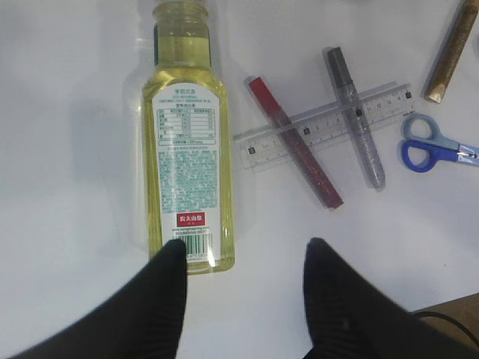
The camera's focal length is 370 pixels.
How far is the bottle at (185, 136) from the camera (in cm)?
25.0
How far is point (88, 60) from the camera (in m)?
0.292
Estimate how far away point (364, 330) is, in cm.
7.1
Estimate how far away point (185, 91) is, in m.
0.243
